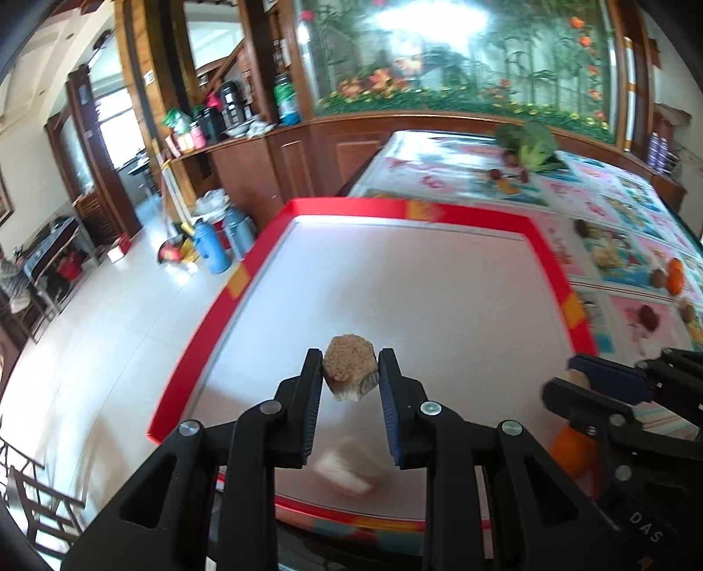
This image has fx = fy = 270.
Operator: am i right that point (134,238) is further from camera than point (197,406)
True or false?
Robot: true
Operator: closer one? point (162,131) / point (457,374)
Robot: point (457,374)
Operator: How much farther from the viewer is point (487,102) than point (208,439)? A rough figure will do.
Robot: Looks like 90 cm.
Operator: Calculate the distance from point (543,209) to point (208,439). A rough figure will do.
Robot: Looks like 41 cm.
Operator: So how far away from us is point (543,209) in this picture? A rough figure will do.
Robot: I'd estimate 29 cm.
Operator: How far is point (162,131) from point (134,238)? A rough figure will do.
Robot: Approximately 180 cm.
